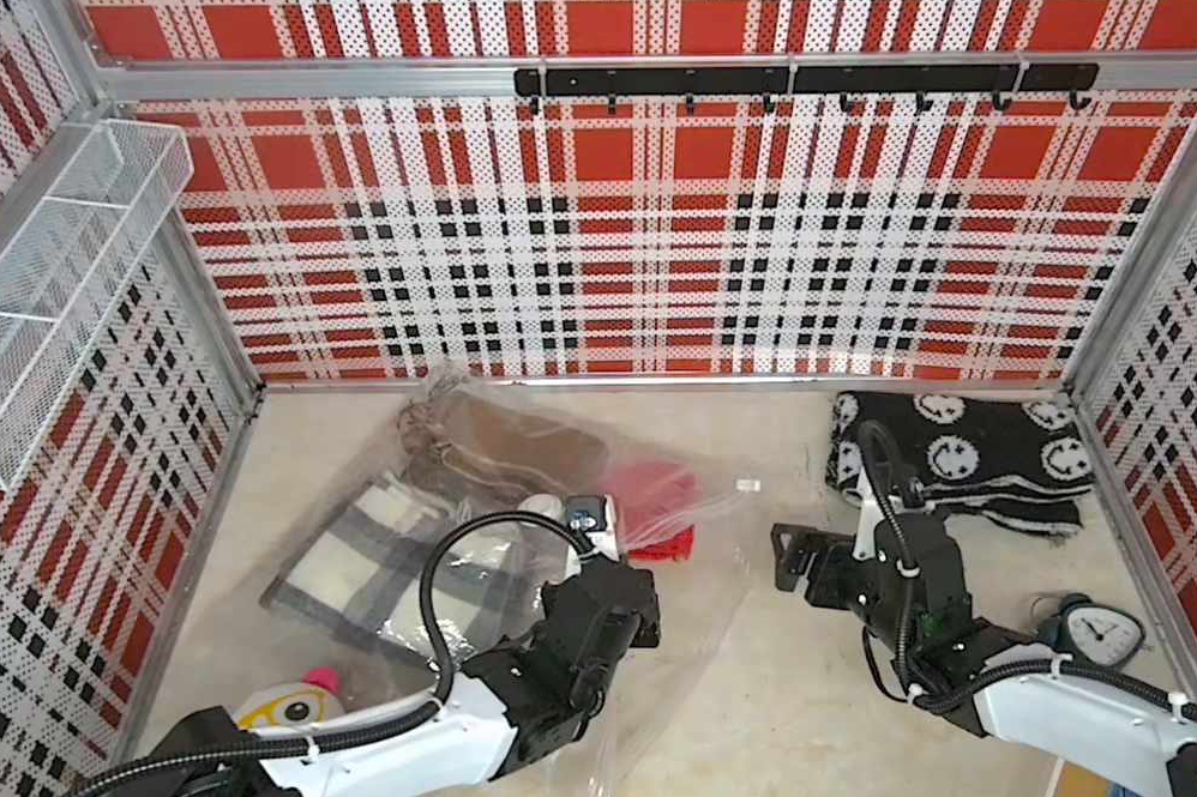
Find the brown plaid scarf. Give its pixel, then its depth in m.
(451, 435), 1.098 m
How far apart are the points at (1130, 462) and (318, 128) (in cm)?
109.5
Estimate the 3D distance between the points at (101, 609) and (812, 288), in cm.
93.8
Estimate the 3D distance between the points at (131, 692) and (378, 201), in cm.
63.5
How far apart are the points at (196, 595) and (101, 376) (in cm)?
26.6
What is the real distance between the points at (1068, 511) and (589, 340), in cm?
65.5
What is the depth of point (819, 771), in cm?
89.4
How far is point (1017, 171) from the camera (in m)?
1.03
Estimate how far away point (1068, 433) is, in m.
1.09
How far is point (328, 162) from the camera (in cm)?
101.0
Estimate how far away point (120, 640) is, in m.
0.98
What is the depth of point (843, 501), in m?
1.09
